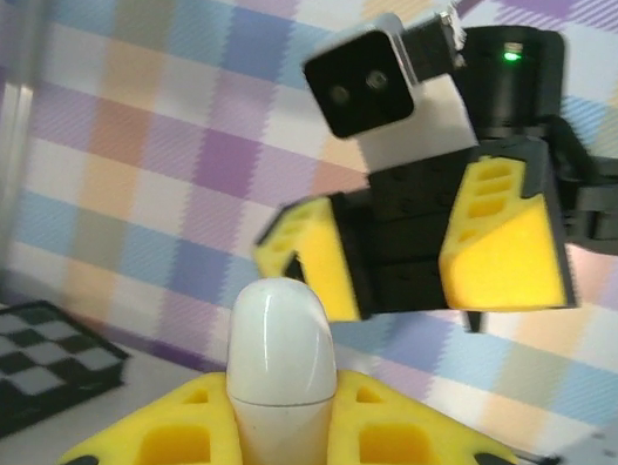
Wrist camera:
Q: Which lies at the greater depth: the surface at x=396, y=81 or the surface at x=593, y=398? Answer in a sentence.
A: That's the surface at x=593, y=398.
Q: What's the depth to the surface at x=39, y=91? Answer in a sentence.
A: It's roughly 688 mm from the lens.
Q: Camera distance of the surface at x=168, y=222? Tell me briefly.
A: Roughly 711 mm.
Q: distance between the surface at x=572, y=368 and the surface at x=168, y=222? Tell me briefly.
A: roughly 648 mm
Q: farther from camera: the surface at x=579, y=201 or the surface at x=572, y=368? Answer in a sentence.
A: It would be the surface at x=572, y=368.
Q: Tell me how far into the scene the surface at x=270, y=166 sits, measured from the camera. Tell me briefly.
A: 686 mm.
